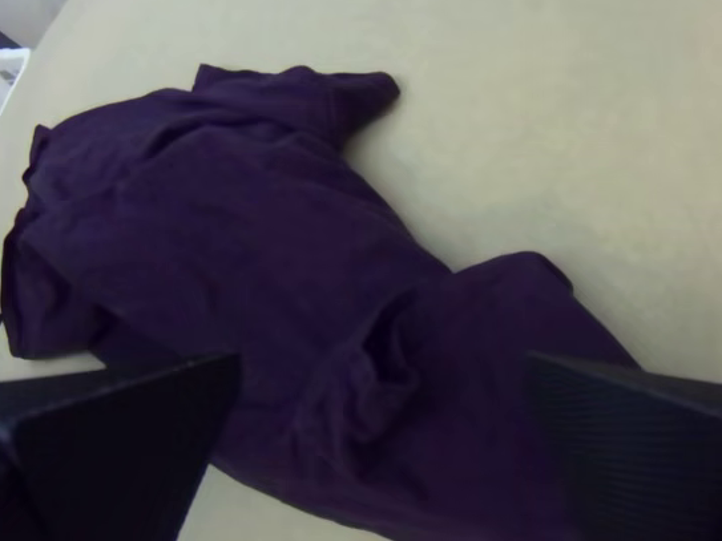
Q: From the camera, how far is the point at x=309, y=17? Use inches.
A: 12.2 inches
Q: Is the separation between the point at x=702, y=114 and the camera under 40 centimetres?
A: yes
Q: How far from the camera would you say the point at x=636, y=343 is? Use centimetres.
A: 19.6 centimetres
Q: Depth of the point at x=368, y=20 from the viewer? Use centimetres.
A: 29.0 centimetres
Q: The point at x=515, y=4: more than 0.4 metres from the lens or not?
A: no
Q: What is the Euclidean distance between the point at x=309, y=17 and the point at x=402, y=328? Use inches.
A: 10.0 inches
